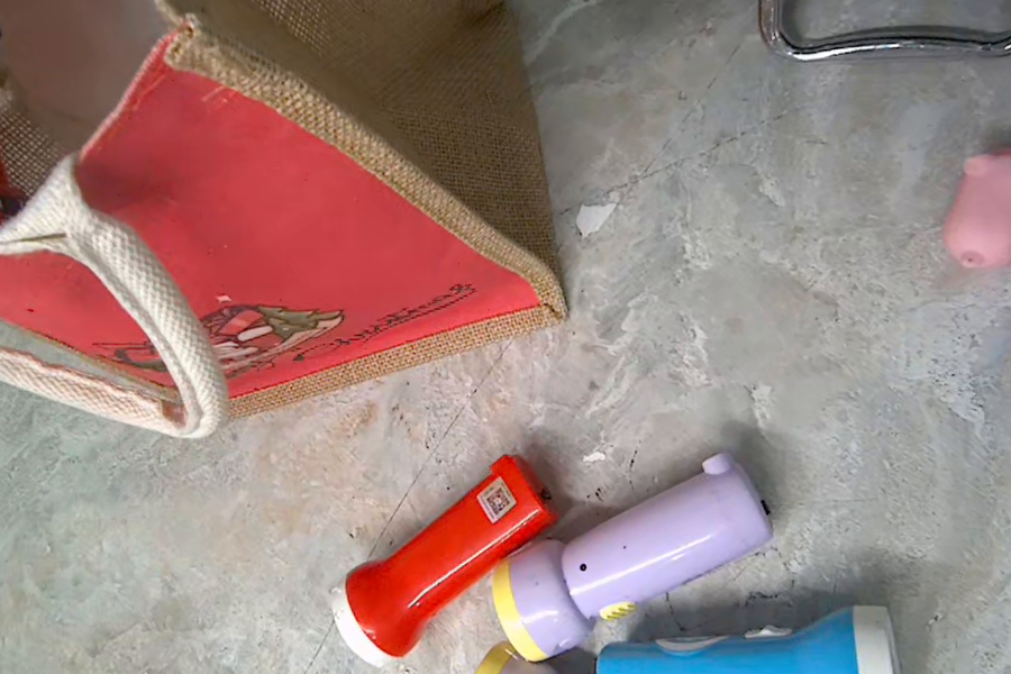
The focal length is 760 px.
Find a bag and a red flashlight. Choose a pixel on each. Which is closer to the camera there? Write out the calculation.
Bag: pixel (253, 78), depth ≈ 20.1 cm
Red flashlight: pixel (388, 598), depth ≈ 36.8 cm
Comparison: 20.1 < 36.8
Answer: bag
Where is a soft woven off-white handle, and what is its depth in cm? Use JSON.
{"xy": [57, 224], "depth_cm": 20.3}
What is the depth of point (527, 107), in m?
0.399
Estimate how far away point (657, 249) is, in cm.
37.0
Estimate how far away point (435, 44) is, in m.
0.371
